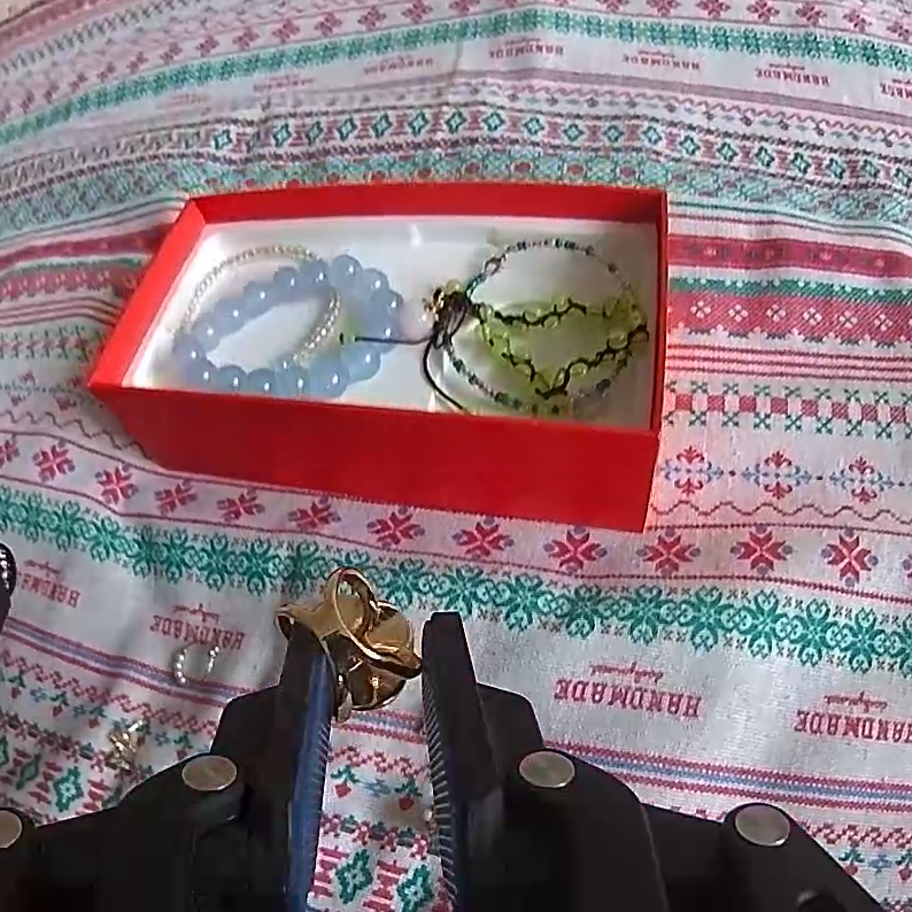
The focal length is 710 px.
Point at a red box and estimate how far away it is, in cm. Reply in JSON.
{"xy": [392, 455], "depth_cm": 20.7}
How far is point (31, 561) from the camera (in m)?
0.255
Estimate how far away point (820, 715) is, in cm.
16.3
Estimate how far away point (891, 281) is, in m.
0.215
